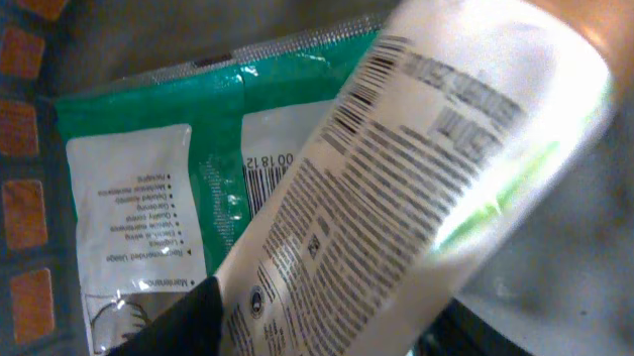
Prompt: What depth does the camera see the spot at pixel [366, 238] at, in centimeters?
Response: 6.8 cm

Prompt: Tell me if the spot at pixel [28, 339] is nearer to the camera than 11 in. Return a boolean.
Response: true

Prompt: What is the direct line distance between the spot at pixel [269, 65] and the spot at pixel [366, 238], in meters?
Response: 0.075 m

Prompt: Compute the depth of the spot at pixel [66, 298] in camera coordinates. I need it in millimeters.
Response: 137 mm

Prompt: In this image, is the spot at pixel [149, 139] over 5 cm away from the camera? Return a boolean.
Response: true

